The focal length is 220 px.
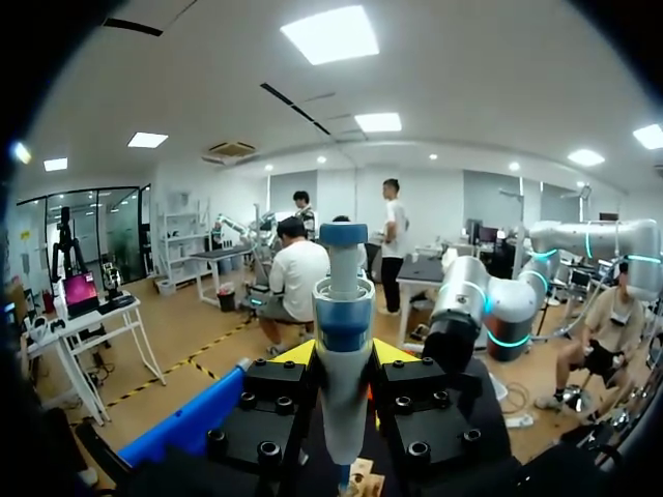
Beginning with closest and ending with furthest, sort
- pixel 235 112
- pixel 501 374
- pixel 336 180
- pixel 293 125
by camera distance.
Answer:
pixel 501 374 < pixel 235 112 < pixel 293 125 < pixel 336 180

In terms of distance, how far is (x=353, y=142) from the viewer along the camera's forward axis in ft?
11.464

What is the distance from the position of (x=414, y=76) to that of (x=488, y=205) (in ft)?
13.549

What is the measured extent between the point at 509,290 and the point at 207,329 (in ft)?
9.158

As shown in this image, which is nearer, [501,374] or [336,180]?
[501,374]

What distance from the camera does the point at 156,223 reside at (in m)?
3.306

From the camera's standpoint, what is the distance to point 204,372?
1.452 meters

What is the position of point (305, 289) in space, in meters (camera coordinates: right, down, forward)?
(-0.252, 0.213, 1.492)

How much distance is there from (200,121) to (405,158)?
12.860ft

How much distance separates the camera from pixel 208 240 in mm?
4465

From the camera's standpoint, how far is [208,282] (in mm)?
3921

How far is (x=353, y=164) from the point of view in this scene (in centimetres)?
500.2

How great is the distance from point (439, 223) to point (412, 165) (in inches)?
60.32

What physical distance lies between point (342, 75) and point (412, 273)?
6.542 ft

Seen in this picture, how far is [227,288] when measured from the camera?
2.757m

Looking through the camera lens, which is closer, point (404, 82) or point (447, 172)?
point (404, 82)

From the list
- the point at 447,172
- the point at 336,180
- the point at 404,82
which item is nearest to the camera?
the point at 404,82

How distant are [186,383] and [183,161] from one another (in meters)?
4.312

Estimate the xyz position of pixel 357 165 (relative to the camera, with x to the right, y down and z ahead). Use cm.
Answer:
(39.9, -230.9, 508.6)

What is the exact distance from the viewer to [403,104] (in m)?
2.068

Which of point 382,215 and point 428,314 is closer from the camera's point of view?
point 428,314

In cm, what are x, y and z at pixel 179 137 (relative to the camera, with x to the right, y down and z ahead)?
(-249.2, -187.0, 230.3)

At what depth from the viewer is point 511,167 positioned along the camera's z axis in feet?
10.899
